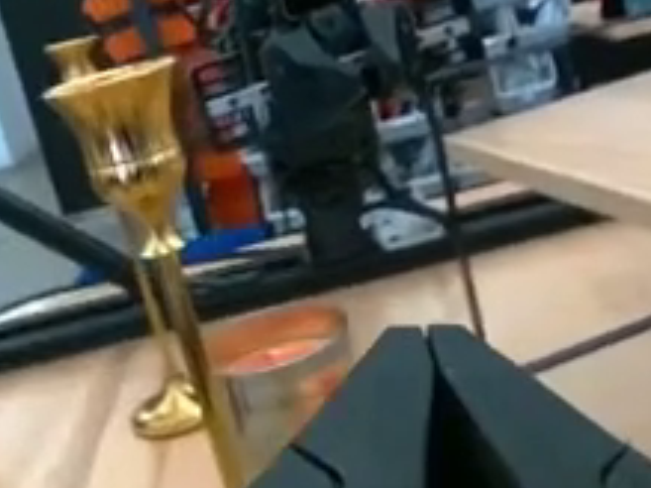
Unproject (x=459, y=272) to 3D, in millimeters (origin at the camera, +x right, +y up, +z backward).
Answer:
(102, -21, -742)

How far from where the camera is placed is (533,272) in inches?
27.68

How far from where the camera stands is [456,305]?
0.685m

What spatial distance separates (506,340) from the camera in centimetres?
60.4

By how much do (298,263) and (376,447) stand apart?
0.731 m

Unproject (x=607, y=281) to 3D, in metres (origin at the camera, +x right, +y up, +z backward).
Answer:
(0.192, -0.025, -0.658)

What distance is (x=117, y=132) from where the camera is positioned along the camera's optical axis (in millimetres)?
224

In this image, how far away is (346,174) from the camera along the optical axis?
0.762 m

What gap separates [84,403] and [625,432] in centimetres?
37.4

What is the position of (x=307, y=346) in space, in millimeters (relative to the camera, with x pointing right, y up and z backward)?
(-8, -48, -456)

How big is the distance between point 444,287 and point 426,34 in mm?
206

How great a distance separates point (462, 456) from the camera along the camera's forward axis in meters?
0.086

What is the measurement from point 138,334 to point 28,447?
0.161 meters

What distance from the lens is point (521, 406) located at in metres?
0.083

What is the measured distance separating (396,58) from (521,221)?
26.1 centimetres

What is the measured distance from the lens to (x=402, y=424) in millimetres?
80

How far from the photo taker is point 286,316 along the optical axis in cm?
49.5
